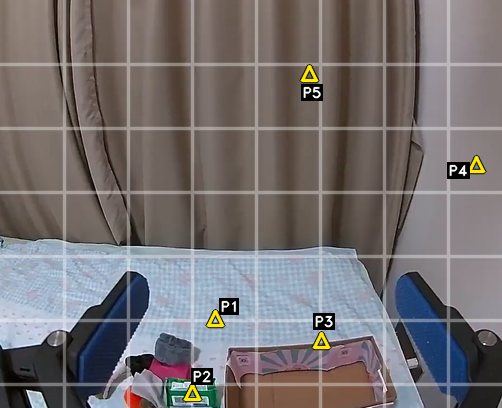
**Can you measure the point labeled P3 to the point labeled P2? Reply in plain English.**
About 34.5 cm.

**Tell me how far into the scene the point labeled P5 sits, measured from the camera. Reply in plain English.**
Its depth is about 80.9 cm.

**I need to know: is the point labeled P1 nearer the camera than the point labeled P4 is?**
no

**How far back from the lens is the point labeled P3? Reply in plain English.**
Depth: 67.4 cm.

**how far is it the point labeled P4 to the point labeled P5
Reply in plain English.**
Around 54.4 cm.

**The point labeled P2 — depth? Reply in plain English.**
Roughly 51.8 cm from the viewpoint.

